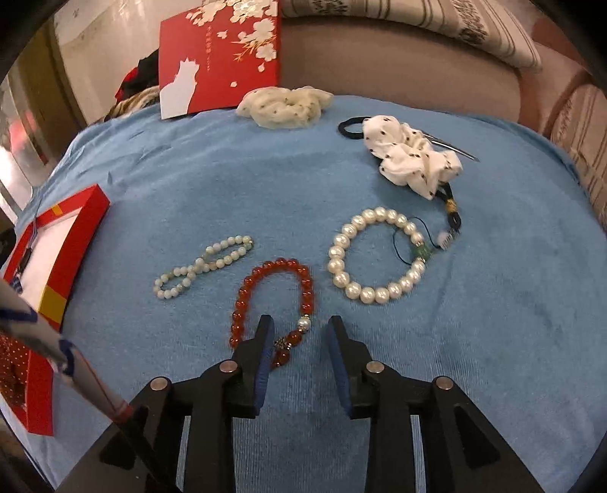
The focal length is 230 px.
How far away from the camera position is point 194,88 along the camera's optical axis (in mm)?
299

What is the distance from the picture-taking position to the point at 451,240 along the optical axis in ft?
0.474

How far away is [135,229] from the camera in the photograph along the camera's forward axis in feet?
0.566

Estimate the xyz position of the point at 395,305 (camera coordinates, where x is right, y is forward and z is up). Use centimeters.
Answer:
(5.5, 12.5, -2.6)

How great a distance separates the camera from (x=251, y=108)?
243mm

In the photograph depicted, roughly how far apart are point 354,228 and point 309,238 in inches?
1.20

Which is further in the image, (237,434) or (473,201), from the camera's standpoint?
(473,201)

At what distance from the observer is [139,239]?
0.166 metres

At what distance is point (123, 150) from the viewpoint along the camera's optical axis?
0.290m

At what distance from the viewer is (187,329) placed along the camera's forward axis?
0.405 feet

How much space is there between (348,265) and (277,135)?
18.6 cm

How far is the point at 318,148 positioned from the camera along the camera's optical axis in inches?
8.32

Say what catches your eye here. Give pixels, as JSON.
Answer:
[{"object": "red bead bracelet", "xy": [273, 299]}]

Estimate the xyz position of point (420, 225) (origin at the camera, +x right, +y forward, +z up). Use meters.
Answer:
(0.089, 0.154, 0.026)

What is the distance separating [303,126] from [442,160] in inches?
7.01

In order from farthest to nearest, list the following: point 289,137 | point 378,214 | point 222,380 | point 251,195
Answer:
point 289,137 > point 251,195 > point 378,214 > point 222,380

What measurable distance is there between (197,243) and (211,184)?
6.3cm
